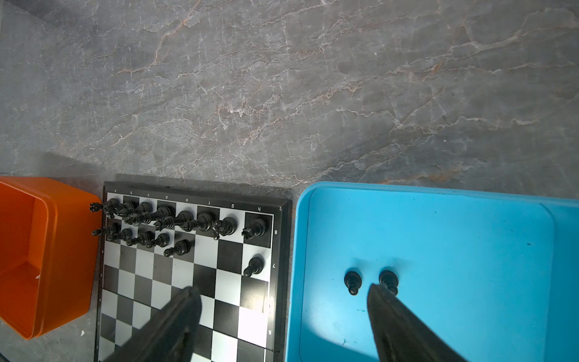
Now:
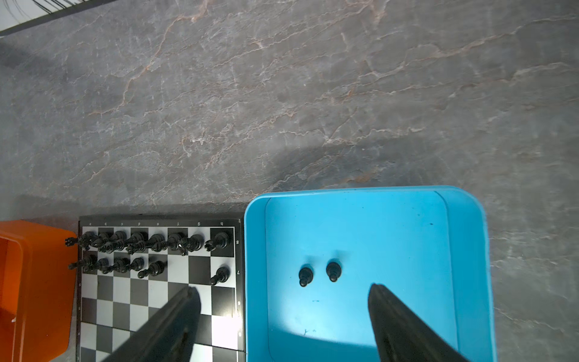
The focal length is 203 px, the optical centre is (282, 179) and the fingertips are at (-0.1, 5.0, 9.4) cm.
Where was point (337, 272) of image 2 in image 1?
[394, 283]
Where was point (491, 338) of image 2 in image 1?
out of view
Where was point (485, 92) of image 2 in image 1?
out of view
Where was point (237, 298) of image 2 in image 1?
[270, 293]
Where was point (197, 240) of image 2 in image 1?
[231, 224]
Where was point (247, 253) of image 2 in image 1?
[295, 249]
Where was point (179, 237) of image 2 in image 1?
[210, 218]
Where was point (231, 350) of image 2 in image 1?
[258, 347]
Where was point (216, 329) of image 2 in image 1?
[244, 321]
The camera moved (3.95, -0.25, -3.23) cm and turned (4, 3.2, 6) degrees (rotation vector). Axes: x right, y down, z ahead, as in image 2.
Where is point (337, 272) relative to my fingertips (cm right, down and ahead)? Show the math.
In image 1: (394, 283)
Lens distortion: small
With the camera's turn undone = (394, 283) rotated by (-4, -3.2, -6) degrees = (394, 286)
Parallax in x = 394 - 337 = 57 px
Pixels from centre = 394 - 282 = 112 px
Depth = (focal length · move right - pixels from centre · move ahead) / parallax = (203 · 3.95 - 112 · (-3.23)) / 57 = (801.85 - (-361.76)) / 57 = 1163.61 / 57 = 20.4 cm
Right of the camera ≈ 5.5 cm
Down from the camera ≈ 8.7 cm
From the fingertips = (right, down, depth) - fingertips = (5.5, 8.7, 20.4) - (-0.1, 5.0, 9.4) = (5.6, 3.7, 11.0) cm
Between the fingers? no
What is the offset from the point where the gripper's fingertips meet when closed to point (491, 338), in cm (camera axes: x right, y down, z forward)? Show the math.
In image 1: out of view, so can't triangulate
Estimated depth ≈ 13.3 cm
Right of the camera ≈ 13.7 cm
Down from the camera ≈ 9.7 cm
From the fingertips = (right, down, depth) - fingertips = (13.7, 9.7, 13.3) - (-0.1, 5.0, 9.4) = (13.8, 4.7, 3.9) cm
Between the fingers? no
